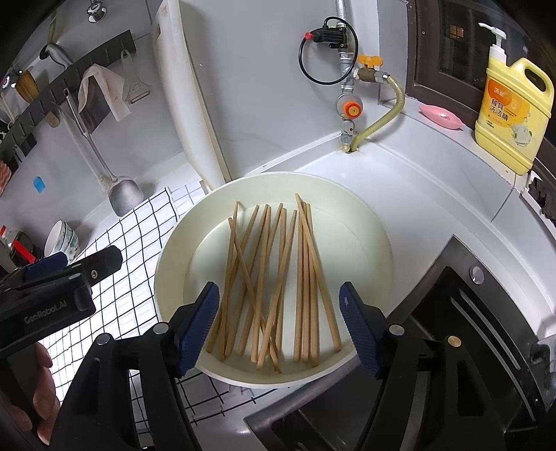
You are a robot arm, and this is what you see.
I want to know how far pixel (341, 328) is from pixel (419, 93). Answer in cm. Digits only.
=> 51.5
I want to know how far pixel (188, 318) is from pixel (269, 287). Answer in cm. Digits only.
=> 19.4
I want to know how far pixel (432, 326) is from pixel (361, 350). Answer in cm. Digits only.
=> 24.4
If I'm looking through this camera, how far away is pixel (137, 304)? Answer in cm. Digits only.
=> 30.2
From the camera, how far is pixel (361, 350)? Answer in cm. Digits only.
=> 7.5
